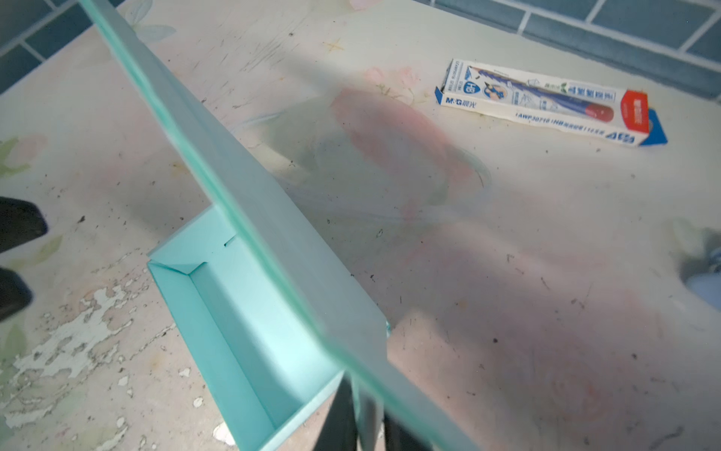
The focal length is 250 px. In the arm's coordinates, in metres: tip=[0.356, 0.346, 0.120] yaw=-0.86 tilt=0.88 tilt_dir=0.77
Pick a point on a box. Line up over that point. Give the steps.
Box: at (519, 96)
Where the gripper would land: (373, 367)
Offset right in the picture ≈ 0.147 m
Offset up in the picture ≈ 0.223 m
Picture right, in the arm's axes = (cos(yaw), sin(yaw)) = (cos(-0.86), sin(-0.86)) = (0.652, -0.758)
Picture up, in the arm's axes = (-sin(yaw), cos(yaw)) = (0.758, 0.652)
Move = offset right * picture right + offset up * picture up = 0.147 * (0.652, -0.758) + 0.223 * (0.758, 0.652) = (0.265, 0.034) m
New position = tip + move = (0.356, 0.346) + (0.265, 0.034) = (0.621, 0.380) m
Length of the move = sqrt(0.265^2 + 0.034^2) = 0.267 m
Lined up to begin with (within 0.02 m)? 0.267 >= 0.02, so no
